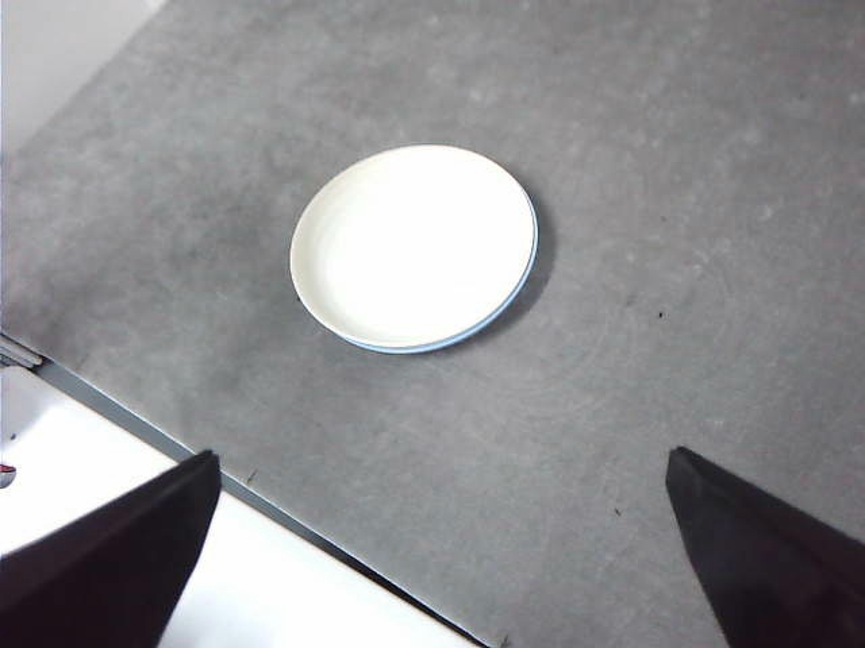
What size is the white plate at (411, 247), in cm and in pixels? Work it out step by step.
Physical size ≈ 19.9 cm
Edge pixels: (331, 331), (497, 165)
Size in the image = √((497 − 331)² + (331 − 165)²) = 235 px
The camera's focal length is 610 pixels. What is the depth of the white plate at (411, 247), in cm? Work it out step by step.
Depth = focal length × physical size / size in the image = 610 × 19.9 / 235 = 51.7 cm
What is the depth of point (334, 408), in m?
0.477
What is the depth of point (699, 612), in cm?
35.7
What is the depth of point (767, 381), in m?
0.411
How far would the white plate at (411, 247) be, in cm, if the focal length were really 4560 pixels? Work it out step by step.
Depth = focal length × physical size / size in the image = 4560 × 19.9 / 235 = 386.1 cm
